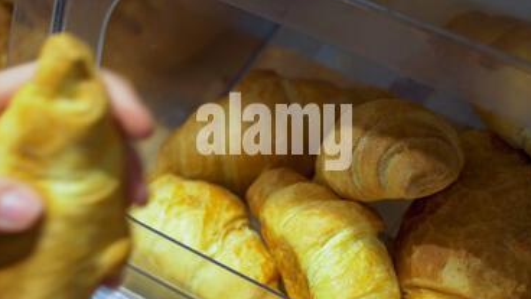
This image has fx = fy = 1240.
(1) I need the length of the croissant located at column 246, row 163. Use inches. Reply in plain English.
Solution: It measures roughly 5.5 inches.
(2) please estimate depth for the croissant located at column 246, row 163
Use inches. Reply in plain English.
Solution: It's roughly 28.1 inches from the lens.
